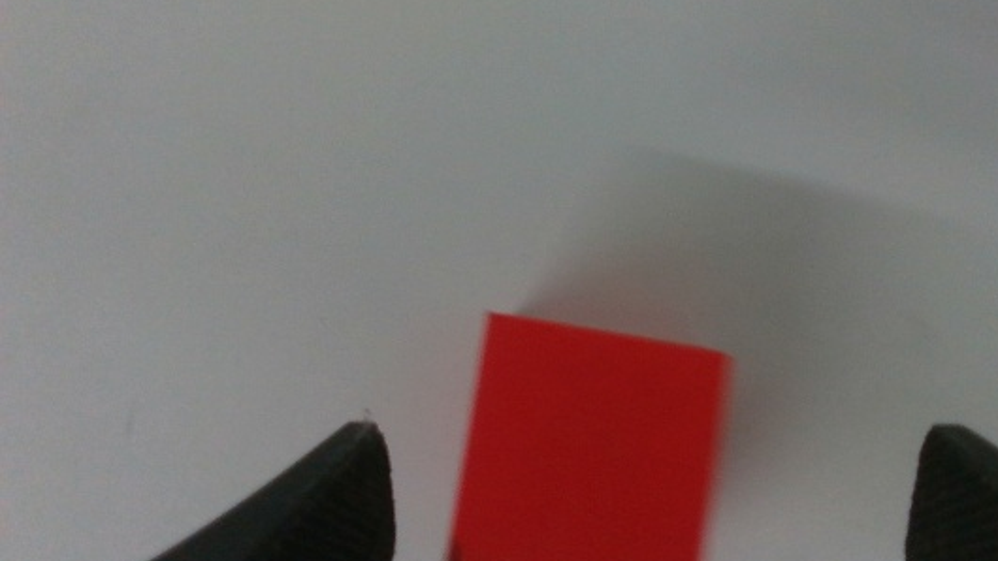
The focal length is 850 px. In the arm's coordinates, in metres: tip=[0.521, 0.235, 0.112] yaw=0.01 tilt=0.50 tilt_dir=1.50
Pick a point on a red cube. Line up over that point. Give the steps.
Red cube: pixel (588, 475)
Going straight down, the gripper lands at: (623, 473)
Error right in the image ≈ -0.006 m
Error up in the image ≈ 0.000 m
Image right, in the arm's axes = (cos(yaw), sin(yaw)) = (cos(0.01), sin(0.01)) = (1.000, 0.010)
Image up, in the arm's axes = (-sin(yaw), cos(yaw)) = (-0.010, 1.000)
Move = error right · image right + error up · image up = -0.006 · (1.000, 0.010) + 0.000 · (-0.010, 1.000) = (-0.006, 0.000) m
Goal = tip + move = (0.521, 0.235) + (-0.006, 0.000) = (0.515, 0.235) m
Length of the move = √((-0.006)² + 0.000²) = 0.006 m
Lined up before the move (within 0.02 m)? 0.006 < 0.02, so yes
